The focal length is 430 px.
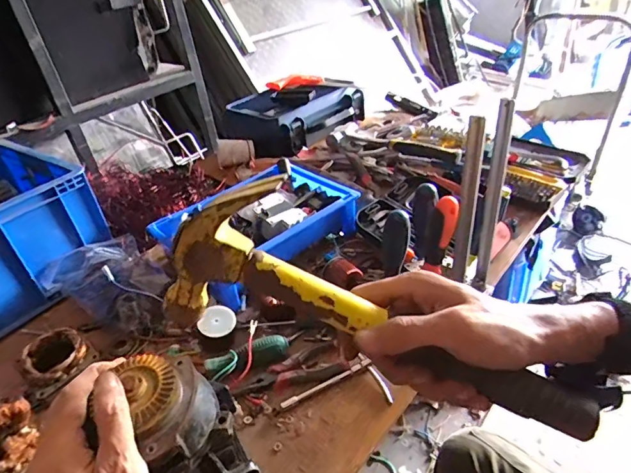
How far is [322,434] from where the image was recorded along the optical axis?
0.495 meters

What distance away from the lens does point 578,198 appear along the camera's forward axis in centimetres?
187.3

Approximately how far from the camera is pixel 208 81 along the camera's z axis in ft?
7.062

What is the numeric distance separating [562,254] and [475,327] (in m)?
1.795

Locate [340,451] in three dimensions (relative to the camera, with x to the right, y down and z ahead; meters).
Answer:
(0.027, 0.238, 0.478)

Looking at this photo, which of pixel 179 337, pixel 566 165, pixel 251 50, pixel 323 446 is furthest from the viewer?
pixel 251 50

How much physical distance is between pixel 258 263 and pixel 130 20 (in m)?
1.090

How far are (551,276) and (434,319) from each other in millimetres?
1667

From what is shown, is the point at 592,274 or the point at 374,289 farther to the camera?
the point at 592,274

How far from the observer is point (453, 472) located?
0.631m

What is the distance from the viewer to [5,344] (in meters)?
0.663

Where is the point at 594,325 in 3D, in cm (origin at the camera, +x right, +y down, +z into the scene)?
(19.3, 6.1, 30.0)

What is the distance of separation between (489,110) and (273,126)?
76.08 inches

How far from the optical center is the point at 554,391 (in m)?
0.286

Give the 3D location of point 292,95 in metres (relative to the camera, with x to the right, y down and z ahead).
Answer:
(-0.062, -0.372, 1.144)

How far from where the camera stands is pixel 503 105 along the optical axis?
430 millimetres

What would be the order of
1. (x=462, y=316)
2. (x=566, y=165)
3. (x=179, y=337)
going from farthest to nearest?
(x=566, y=165), (x=179, y=337), (x=462, y=316)

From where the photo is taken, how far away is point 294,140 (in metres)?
1.087

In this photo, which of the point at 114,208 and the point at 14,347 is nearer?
the point at 14,347

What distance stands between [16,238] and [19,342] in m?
0.160

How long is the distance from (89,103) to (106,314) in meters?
0.646

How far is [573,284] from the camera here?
5.260 feet
